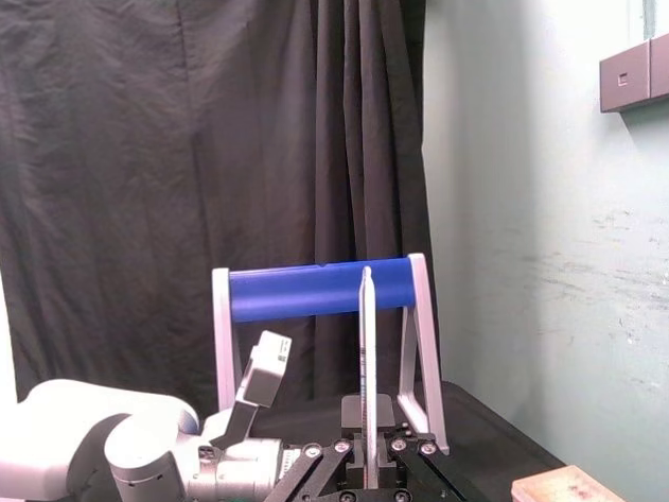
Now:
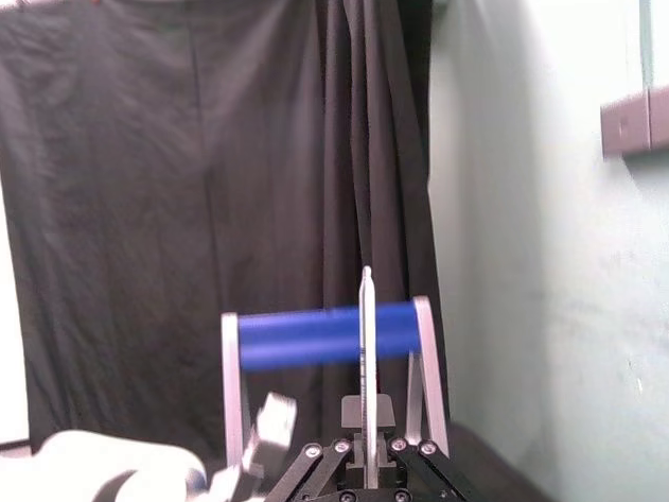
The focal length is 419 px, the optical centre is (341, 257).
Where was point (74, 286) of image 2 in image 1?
[59, 254]
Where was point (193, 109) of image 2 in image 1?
[179, 70]
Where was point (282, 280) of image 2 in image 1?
[273, 247]
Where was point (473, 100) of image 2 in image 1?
[468, 62]
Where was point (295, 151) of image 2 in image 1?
[285, 114]
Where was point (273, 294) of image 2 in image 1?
[263, 261]
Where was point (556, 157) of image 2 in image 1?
[552, 117]
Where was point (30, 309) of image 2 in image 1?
[13, 278]
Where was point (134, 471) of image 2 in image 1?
[126, 415]
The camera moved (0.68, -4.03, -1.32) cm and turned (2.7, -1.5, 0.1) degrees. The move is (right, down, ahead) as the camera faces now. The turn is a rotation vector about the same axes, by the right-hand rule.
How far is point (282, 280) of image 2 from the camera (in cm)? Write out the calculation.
Match in image 1: (273, 247)
Lens distortion: small
Corrected for the turn = (273, 247) rotated by (-2.7, 1.5, -0.1) degrees = (284, 267)
Shift in y = 267 − 280 = -13 px
Pixels from centre = 267 − 257 = 10 px
Depth = (focal length × move down − pixels from centre × move ahead) / shift = (419 × (-4.03) − 10 × (-1.32)) / (-13) = (-1688.57 − (-13.2)) / (-13) = -1675.37 / (-13) = 128.9 cm
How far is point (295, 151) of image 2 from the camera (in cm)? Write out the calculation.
Match in image 1: (285, 114)
Lens distortion: small
Corrected for the turn = (285, 114) rotated by (-2.7, 1.5, -0.1) degrees = (297, 136)
Shift in y = 136 − 151 = -15 px
Pixels from centre = 136 − 257 = -121 px
Depth = (focal length × move down − pixels from centre × move ahead) / shift = (419 × (-4.03) − (-121) × (-1.32)) / (-15) = (-1688.57 − 159.72) / (-15) = -1848.29 / (-15) = 123.2 cm
